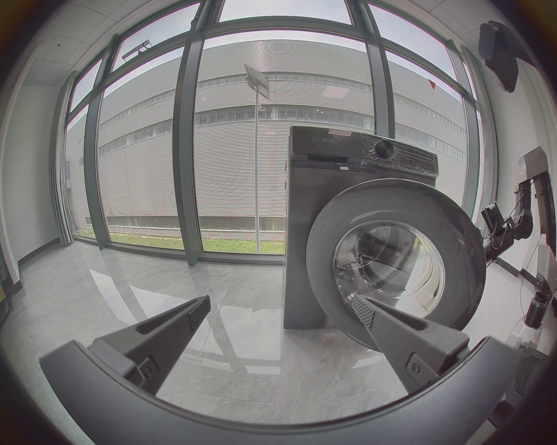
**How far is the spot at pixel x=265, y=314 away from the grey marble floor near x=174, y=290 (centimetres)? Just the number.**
64

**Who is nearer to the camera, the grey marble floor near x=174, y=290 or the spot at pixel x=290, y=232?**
spot at pixel x=290, y=232

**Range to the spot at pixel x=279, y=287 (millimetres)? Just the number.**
949

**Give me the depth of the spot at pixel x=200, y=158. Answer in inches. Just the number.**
41

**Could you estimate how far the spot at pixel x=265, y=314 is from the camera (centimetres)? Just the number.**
74

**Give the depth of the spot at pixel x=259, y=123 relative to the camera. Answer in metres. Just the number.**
0.96

